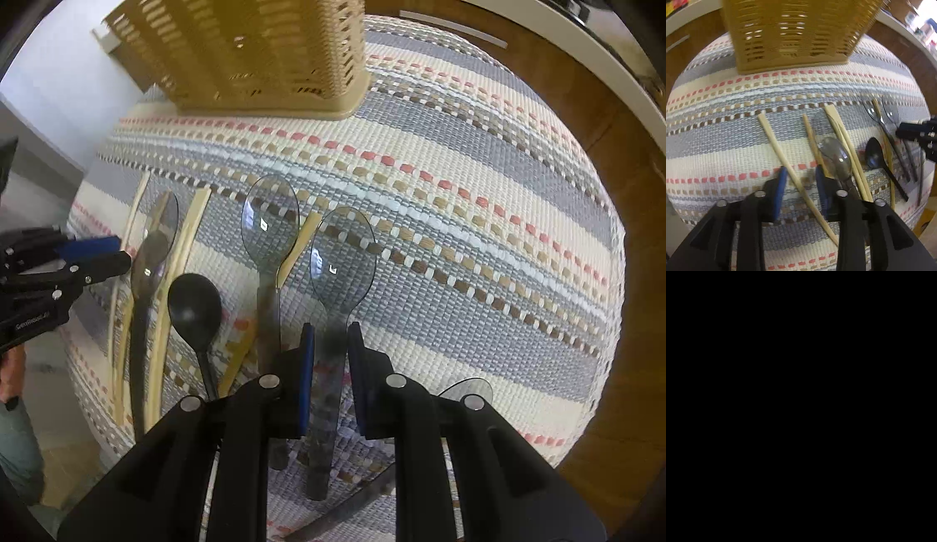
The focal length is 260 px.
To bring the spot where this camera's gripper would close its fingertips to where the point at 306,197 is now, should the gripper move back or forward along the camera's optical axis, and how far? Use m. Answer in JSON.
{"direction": "forward", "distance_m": 0.021}

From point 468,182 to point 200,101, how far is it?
0.22 m

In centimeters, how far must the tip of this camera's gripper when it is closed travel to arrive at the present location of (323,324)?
1.1

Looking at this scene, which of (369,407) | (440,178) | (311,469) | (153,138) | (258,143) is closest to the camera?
(369,407)

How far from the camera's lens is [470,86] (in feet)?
0.52

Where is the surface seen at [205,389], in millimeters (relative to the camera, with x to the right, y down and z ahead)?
(-78, 73, 132)

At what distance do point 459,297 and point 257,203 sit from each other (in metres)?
0.13

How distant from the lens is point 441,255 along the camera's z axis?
13.4 centimetres

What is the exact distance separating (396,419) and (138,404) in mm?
186

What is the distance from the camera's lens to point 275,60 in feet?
0.38

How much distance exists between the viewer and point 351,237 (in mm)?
141

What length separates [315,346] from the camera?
13.1cm

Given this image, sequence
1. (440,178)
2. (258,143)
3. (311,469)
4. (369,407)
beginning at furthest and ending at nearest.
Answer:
(258,143) → (440,178) → (311,469) → (369,407)

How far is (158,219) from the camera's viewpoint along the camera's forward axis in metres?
0.16

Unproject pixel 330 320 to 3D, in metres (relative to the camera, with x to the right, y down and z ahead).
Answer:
(-0.001, 0.026, 0.134)

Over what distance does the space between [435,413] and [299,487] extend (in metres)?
0.11

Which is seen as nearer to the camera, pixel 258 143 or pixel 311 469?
pixel 311 469

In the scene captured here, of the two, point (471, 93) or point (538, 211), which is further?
point (471, 93)

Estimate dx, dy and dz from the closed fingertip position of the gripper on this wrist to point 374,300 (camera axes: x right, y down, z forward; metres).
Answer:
(0.021, -0.021, 0.004)

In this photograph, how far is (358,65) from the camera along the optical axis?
136 mm

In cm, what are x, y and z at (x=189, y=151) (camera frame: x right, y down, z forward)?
(-11.9, -10.1, 17.4)

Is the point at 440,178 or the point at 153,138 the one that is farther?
the point at 153,138

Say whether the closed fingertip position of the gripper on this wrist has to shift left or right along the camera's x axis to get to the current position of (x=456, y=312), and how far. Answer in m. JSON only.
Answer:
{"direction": "right", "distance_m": 0.066}

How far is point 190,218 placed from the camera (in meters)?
0.15

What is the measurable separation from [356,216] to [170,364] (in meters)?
0.15

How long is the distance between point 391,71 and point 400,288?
0.614 ft

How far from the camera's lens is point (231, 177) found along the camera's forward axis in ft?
0.53
